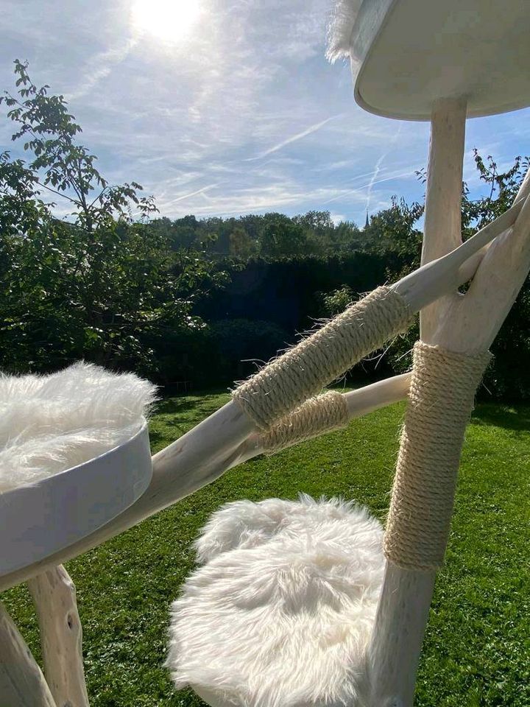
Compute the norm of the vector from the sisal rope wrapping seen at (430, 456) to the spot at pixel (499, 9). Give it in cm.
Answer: 65.0 cm
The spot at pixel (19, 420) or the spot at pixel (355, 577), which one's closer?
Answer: The spot at pixel (19, 420)
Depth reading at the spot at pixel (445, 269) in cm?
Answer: 84.6 cm
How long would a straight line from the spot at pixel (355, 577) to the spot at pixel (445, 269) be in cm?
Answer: 52.4 cm
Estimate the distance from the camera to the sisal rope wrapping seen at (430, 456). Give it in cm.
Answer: 86.9 cm
